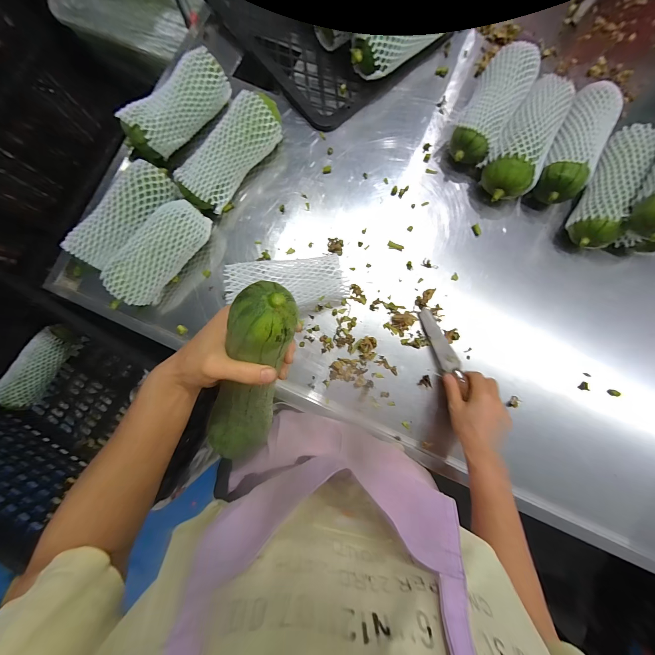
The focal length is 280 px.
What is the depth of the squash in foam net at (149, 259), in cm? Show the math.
Opposite edges: (194, 206), (117, 300)
Real size ~ 19.9 cm
Apparent size = sqrt((194 - 117)**2 + (300 - 206)**2) = 122 px
Depth = focal length * real size / apparent size = 280 * 19.9 / 122 = 45.7 cm
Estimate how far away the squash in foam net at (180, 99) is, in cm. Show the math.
Opposite edges: (129, 146), (222, 68)
Real size ~ 20.4 cm
Apparent size = sqrt((222 - 129)**2 + (146 - 68)**2) = 121 px
Depth = focal length * real size / apparent size = 280 * 20.4 / 121 = 47.2 cm
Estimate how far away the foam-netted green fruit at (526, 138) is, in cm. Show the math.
Opposite edges: (560, 76), (494, 202)
Real size ~ 23.8 cm
Apparent size = sqrt((560 - 494)**2 + (202 - 76)**2) = 142 px
Depth = focal length * real size / apparent size = 280 * 23.8 / 142 = 46.9 cm
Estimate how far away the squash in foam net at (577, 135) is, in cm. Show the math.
Opposite edges: (609, 81), (550, 204)
Real size ~ 23.1 cm
Apparent size = sqrt((609 - 550)**2 + (204 - 81)**2) = 136 px
Depth = focal length * real size / apparent size = 280 * 23.1 / 136 = 47.6 cm
